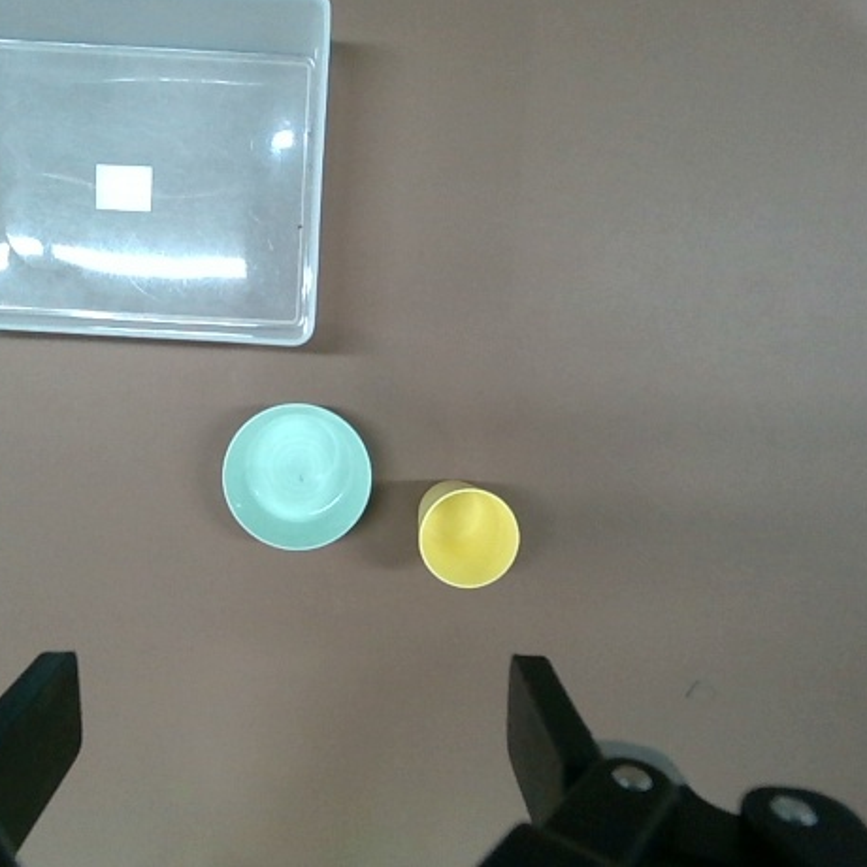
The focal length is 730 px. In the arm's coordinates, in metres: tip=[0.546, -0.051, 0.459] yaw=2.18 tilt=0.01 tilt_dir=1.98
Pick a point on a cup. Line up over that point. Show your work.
Cup: pixel (466, 538)
Spot straight below the gripper: (323, 447)
Gap right in the picture: about 0.116 m
Gap up in the picture: about -0.073 m
Picture right, in the arm's axes = (cos(yaw), sin(yaw)) = (cos(2.18), sin(2.18)) = (-0.572, 0.820)
Picture up, in the arm's axes = (-sin(yaw), cos(yaw)) = (-0.820, -0.572)
Move = gap right * picture right + gap up * picture up = 0.116 * (-0.572, 0.820) + (-0.073) * (-0.820, -0.572) = (-0.006, 0.137) m
Goal = tip + move = (0.546, -0.051) + (-0.006, 0.137) = (0.540, 0.086) m
Length of the move = sqrt((-0.006)^2 + 0.137^2) = 0.137 m
Lined up before the move (within 0.02 m)? 0.137 >= 0.02, so no
